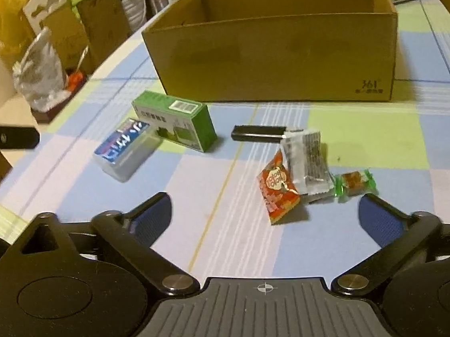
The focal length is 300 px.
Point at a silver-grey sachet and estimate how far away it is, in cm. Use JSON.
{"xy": [305, 163], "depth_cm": 29.8}
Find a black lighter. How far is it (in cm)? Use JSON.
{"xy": [260, 134], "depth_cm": 36.4}
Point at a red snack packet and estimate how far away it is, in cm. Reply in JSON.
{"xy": [277, 191], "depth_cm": 27.6}
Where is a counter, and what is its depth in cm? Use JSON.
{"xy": [445, 136], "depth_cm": 32.1}
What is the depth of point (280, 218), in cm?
28.0
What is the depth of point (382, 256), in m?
0.065
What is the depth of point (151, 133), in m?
0.382
